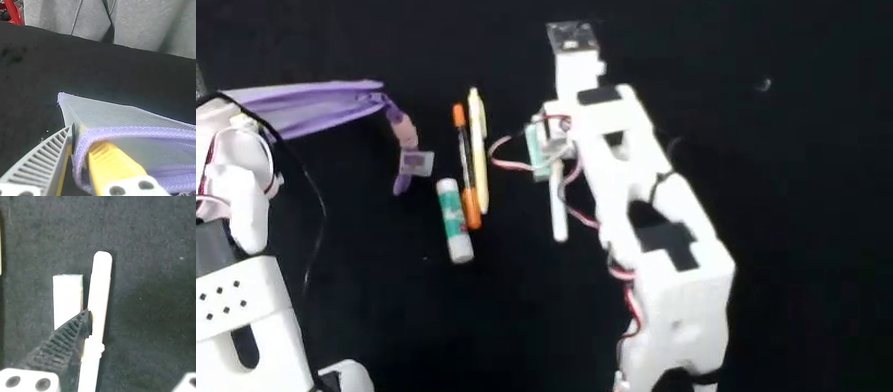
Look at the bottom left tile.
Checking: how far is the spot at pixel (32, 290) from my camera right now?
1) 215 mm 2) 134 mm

2

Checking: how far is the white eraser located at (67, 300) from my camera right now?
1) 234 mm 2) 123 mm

2

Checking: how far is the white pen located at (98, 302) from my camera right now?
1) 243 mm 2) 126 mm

2

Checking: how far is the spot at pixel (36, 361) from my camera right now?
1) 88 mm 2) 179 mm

1

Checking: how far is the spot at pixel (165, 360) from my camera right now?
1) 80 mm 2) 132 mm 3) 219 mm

2

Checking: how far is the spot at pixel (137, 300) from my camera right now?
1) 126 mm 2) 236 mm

1

